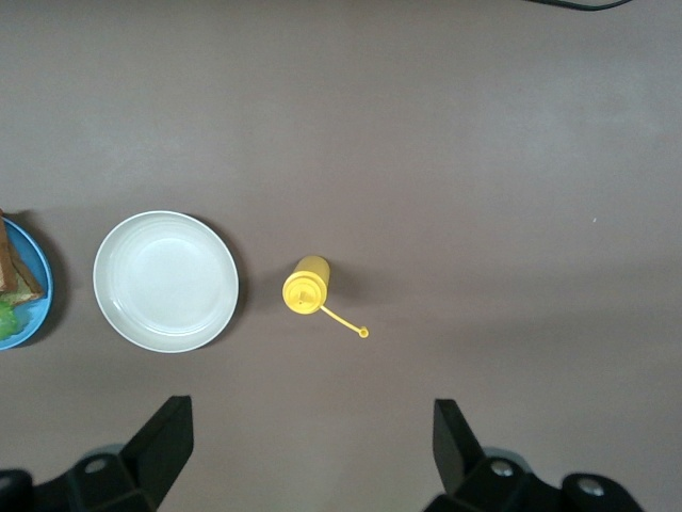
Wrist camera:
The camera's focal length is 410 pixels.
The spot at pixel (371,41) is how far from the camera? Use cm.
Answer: 53.8 cm.
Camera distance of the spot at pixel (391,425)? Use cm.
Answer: 62.0 cm.
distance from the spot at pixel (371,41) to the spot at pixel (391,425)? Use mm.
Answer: 544 mm.
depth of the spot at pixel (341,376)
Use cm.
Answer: 60.7 cm.
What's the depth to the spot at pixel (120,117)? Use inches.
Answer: 21.7 in.
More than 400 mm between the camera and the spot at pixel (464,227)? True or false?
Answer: True.
